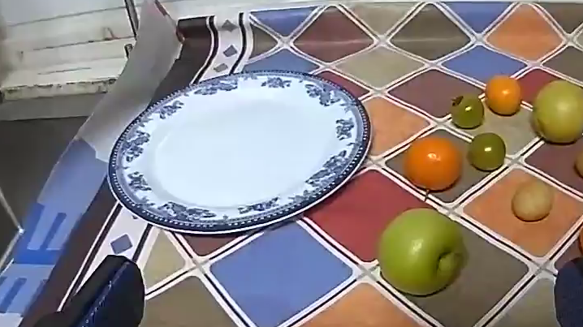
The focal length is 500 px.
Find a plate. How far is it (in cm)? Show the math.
Location: (231, 154)
Edge pixels: (109, 178), (370, 126)
Span in the image = √((370 − 109)² + (178 − 126)²) = 266 px
Real span ≈ 21.6 cm
Depth = focal length × real span ÷ span in the image = 500 × 21.6 ÷ 266 = 40.6 cm
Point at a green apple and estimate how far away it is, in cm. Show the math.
Location: (420, 249)
Edge pixels: (397, 289), (444, 215)
Span in the image = √((444 − 397)² + (289 − 215)²) = 88 px
Real span ≈ 4.9 cm
Depth = focal length × real span ÷ span in the image = 500 × 4.9 ÷ 88 = 27.8 cm
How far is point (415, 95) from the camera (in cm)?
46.2
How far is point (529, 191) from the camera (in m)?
0.321
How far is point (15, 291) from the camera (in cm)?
29.9
